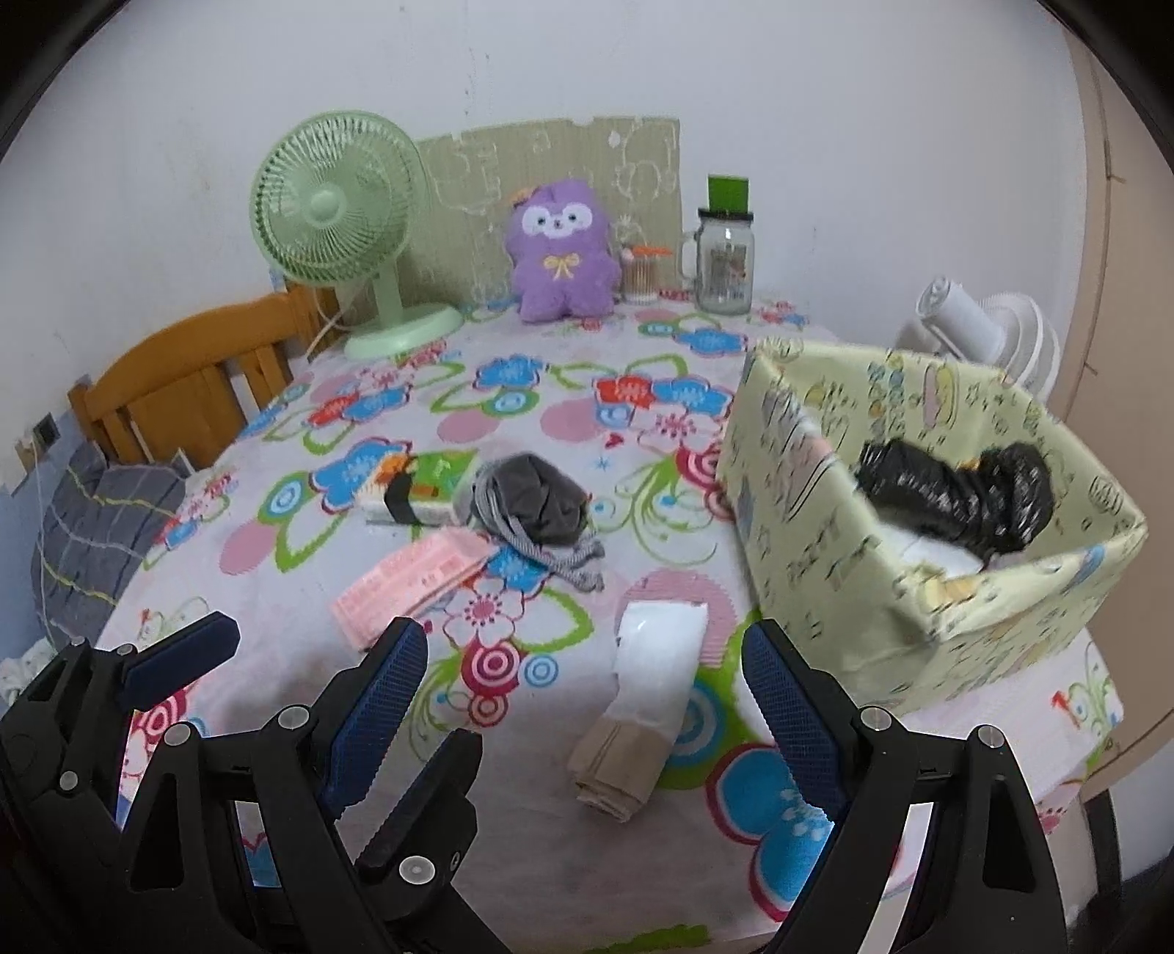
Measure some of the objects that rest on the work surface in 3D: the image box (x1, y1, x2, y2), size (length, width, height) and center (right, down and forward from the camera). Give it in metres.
1. gray drawstring pouch: [473, 454, 604, 591], [0.062, 0.031, 0.050], [-0.025, 0.022, 0.219] m

